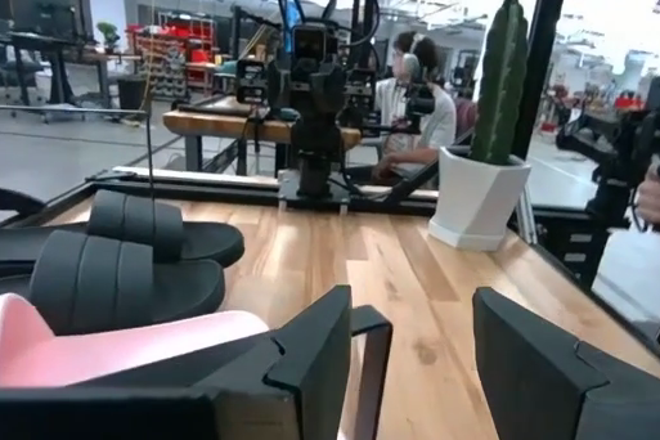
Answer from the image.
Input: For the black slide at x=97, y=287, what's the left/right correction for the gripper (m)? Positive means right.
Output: -0.200
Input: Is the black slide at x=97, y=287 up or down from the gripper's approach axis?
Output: down
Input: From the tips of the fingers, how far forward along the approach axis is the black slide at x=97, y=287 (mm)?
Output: 149
